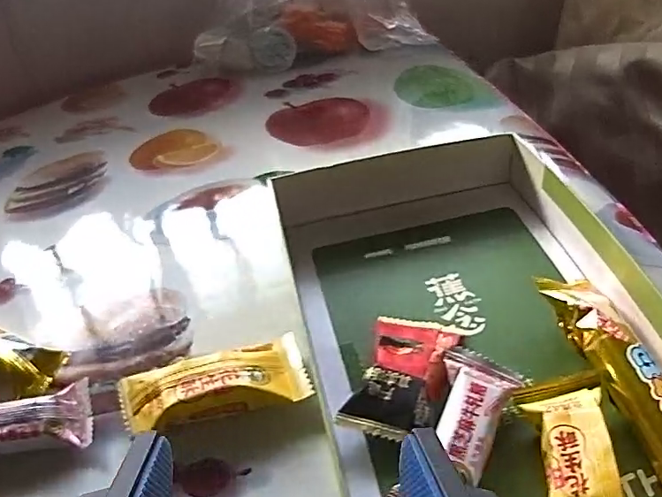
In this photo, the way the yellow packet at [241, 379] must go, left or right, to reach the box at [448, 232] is right.
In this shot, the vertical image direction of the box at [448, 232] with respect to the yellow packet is up.
